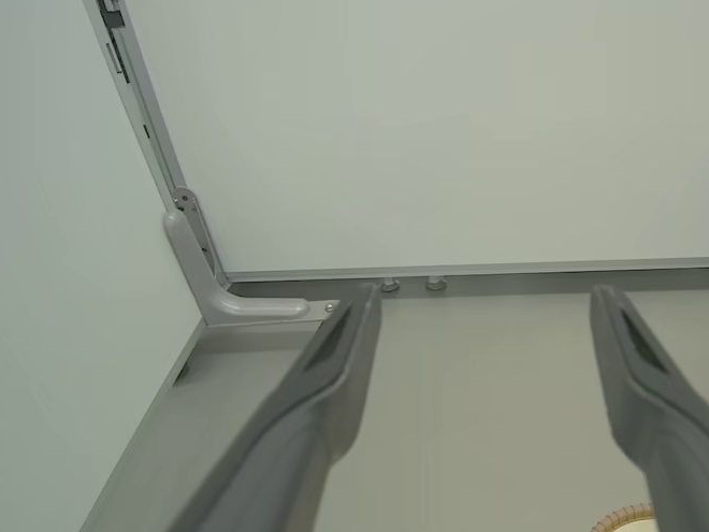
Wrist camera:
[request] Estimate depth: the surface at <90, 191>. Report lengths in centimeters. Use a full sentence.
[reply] Measured from the camera, the surface at <90, 191> is 63.7 cm away.
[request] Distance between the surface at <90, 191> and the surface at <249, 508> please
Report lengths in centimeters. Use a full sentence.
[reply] The surface at <249, 508> lies at a distance from the surface at <90, 191> of about 64.0 cm.
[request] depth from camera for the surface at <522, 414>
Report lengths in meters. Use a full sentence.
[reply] In camera coordinates, the surface at <522, 414> has a depth of 0.685 m.
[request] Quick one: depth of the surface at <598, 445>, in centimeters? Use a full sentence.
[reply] From the lens, the surface at <598, 445> is about 61.7 cm away.
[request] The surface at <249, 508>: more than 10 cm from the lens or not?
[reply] No.
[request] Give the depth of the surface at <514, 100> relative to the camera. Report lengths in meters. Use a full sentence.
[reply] The distance between the lens and the surface at <514, 100> is 0.707 m.
